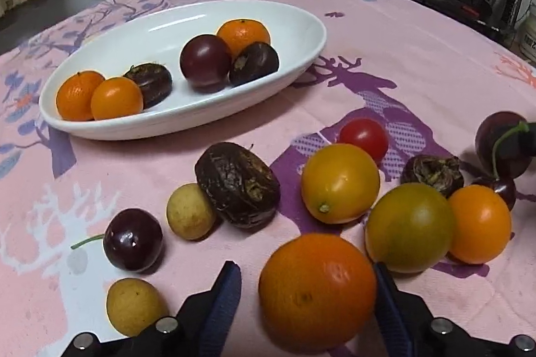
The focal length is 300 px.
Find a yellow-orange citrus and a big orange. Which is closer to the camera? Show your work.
Yellow-orange citrus: at (340, 184), depth ≈ 12.5 cm
Big orange: at (317, 292), depth ≈ 9.1 cm
Compare the depths: 9.1 < 12.5
Closer: big orange
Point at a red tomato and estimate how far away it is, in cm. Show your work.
Position in the image: (363, 137)
Opposite edges: (344, 125), (388, 149)
Span in pixels = √((388 - 344)² + (149 - 125)²) = 50 px
Actual span ≈ 2.8 cm
Distance = focal length × actual span / span in pixels = 300 × 2.8 / 50 = 16.8 cm
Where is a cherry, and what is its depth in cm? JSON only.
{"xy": [132, 240], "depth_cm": 11.0}
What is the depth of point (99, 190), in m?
0.14
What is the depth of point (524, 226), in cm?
15.0
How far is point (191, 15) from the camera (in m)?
0.28
